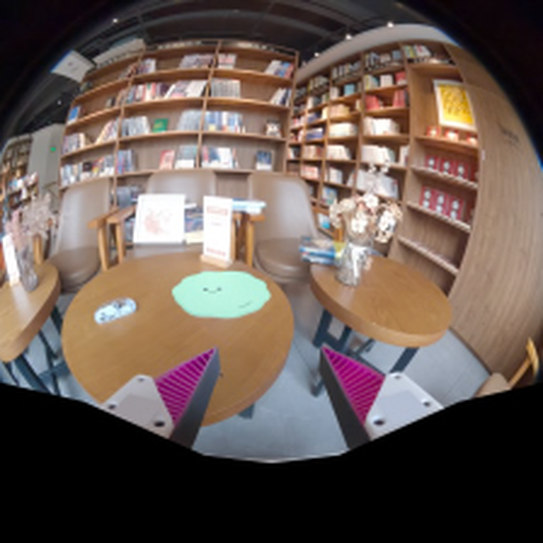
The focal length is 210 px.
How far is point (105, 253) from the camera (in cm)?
82.3
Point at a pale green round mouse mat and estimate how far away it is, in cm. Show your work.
Position in the image: (221, 294)
Edges: (173, 294), (270, 294)
Size in the image = 270 - 173 = 97 px
Actual size ≈ 25.3 cm
Depth = focal length · actual size / size in the image = 210 · 25.3 / 97 = 54.8 cm
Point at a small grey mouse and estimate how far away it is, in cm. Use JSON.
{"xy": [115, 311], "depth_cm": 37.3}
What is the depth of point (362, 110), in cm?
194.7
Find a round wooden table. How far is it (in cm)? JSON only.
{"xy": [146, 347], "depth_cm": 33.0}
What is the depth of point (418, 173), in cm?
161.2
